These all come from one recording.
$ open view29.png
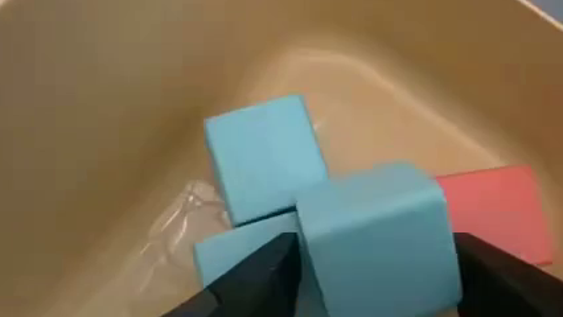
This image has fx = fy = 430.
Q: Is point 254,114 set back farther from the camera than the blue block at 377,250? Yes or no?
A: yes
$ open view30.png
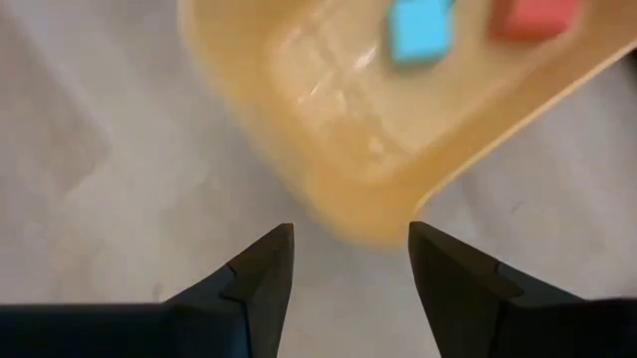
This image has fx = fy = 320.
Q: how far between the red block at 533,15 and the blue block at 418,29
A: approx. 6.0 cm
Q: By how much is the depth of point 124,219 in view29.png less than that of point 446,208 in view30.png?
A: 7.5 cm
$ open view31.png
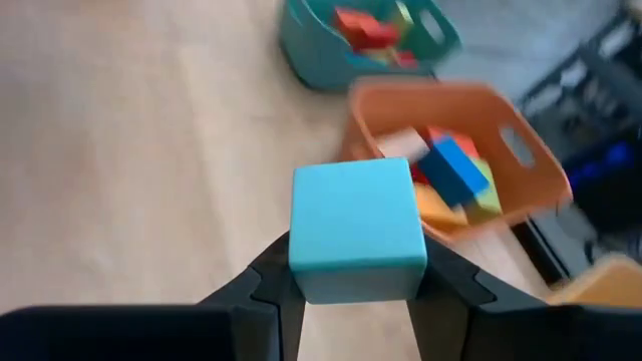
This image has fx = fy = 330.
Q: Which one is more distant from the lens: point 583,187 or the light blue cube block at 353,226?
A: point 583,187
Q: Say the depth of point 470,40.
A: approx. 276.2 cm
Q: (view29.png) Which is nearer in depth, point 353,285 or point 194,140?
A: point 353,285
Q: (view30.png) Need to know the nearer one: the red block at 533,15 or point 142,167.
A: the red block at 533,15
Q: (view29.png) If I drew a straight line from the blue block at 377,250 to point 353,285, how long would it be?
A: approx. 0.9 cm
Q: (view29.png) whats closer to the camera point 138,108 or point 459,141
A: point 138,108
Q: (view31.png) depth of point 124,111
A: approx. 26.1 cm
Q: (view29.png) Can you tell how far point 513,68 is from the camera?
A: approx. 12.2 cm
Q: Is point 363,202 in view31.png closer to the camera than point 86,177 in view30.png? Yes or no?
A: yes
